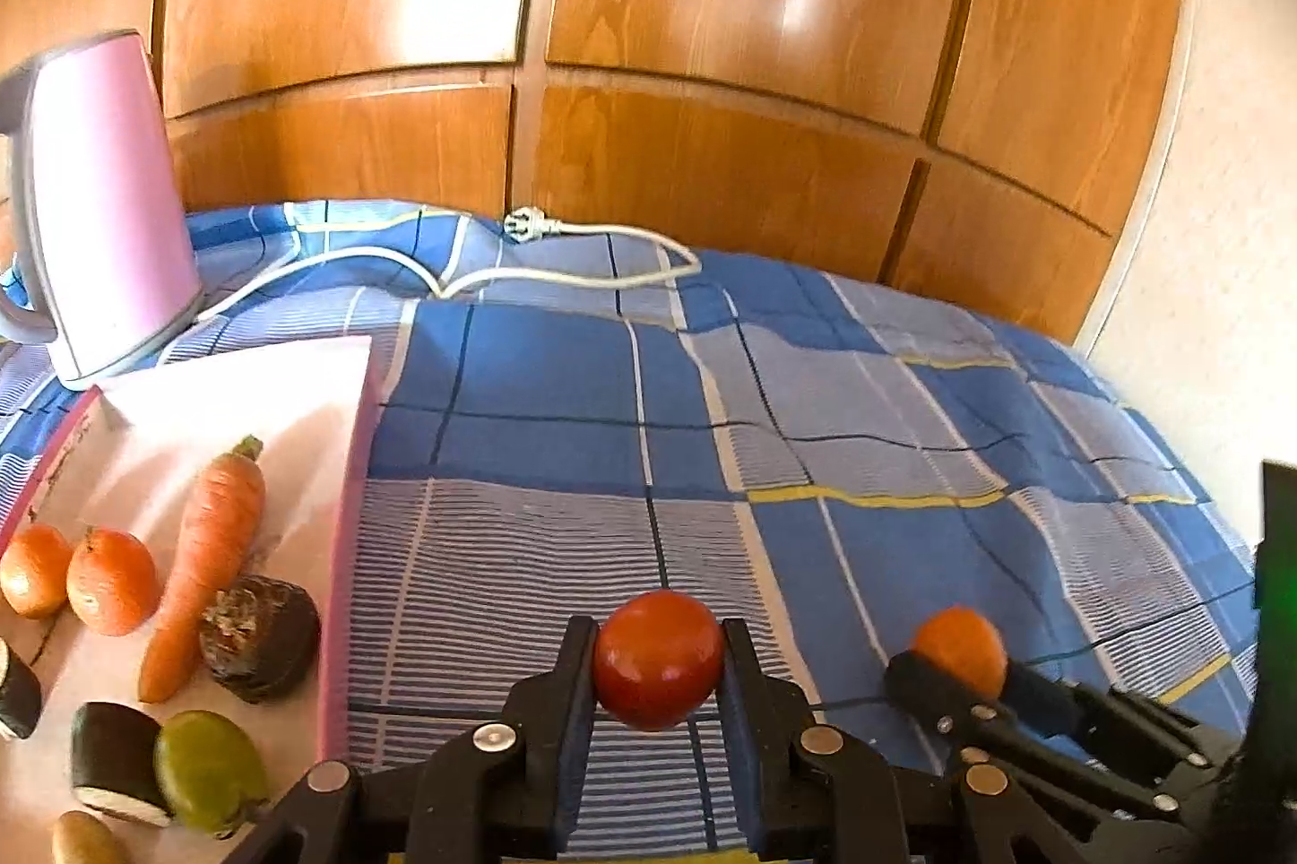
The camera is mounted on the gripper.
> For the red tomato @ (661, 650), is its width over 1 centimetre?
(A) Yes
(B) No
A
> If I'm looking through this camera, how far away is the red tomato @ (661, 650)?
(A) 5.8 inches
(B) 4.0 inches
B
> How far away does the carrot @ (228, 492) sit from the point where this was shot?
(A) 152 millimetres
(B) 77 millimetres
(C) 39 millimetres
A
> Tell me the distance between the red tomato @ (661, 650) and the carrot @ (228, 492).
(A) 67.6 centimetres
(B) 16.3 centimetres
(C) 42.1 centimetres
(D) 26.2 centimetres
B
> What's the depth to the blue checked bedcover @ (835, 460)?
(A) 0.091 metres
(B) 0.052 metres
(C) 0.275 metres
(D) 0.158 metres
C
